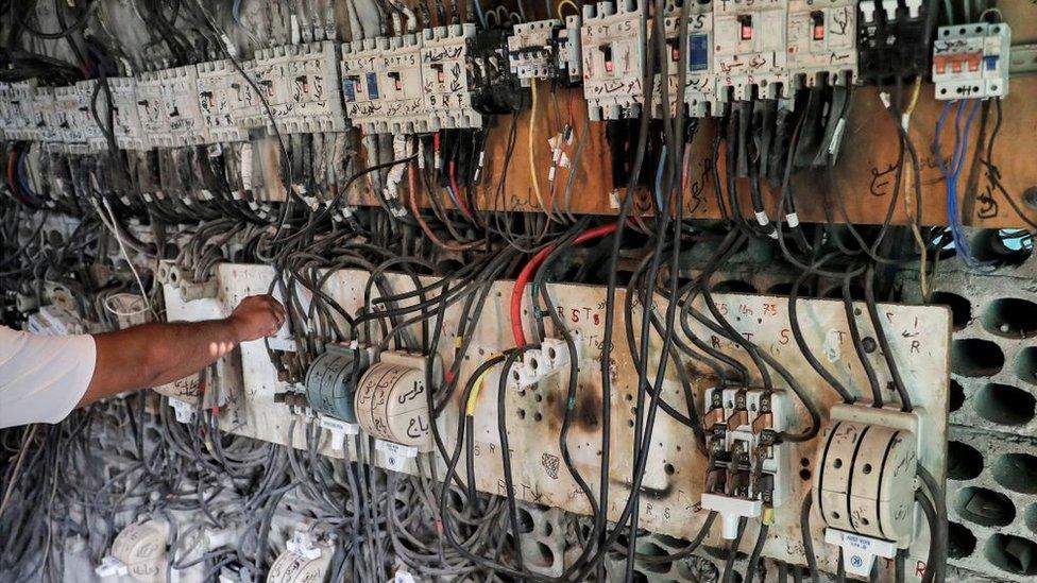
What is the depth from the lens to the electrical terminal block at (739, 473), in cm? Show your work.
Edges: (734, 386), (731, 541)
Physical size parallel to the image plane ~ 20.1 cm
Size in pixels = sqrt((734 - 731)**2 + (541 - 386)**2) = 155 px
Focal length ~ 800 px
Distance = focal length * physical size / size in pixels = 800 * 20.1 / 155 = 103.7 cm
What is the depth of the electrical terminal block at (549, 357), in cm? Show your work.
Edges: (508, 381), (582, 337)
Physical size parallel to the image plane ~ 12.7 cm
Size in pixels = sqrt((582 - 508)**2 + (381 - 337)**2) = 86 px
Distance = focal length * physical size / size in pixels = 800 * 12.7 / 86 = 118.1 cm
